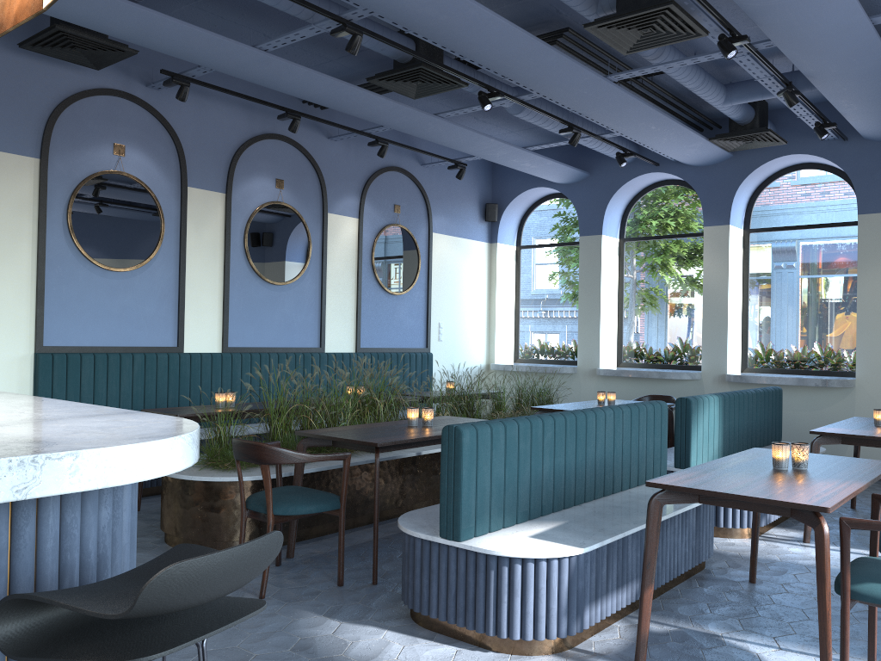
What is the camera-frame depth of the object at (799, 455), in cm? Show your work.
Opposite edges: (800, 442), (800, 469)
Physical size across the line of sight ≈ 12.8 cm
Size in pixels = 469 - 442 = 27 px
Focal length ≈ 760 px
Distance from the camera = focal length × physical size / size in pixels = 760 × 12.8 / 27 = 360.3 cm
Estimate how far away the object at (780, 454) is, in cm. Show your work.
Opposite edges: (780, 441), (780, 470)
Physical size across the line of sight ≈ 13.4 cm
Size in pixels = 470 - 441 = 29 px
Distance from the camera = focal length × physical size / size in pixels = 760 × 13.4 / 29 = 351.2 cm
